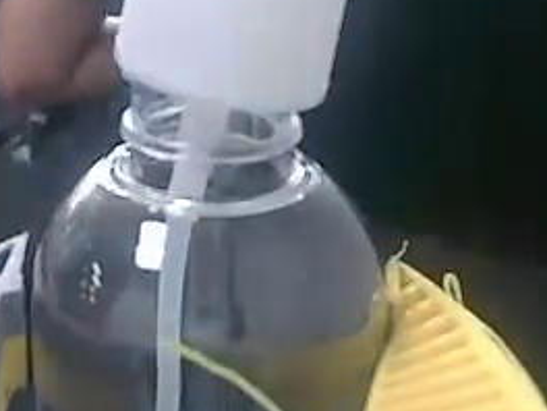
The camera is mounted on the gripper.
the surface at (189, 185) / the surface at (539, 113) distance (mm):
678
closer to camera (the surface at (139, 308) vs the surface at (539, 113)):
surface at (139, 308)
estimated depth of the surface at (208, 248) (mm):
104
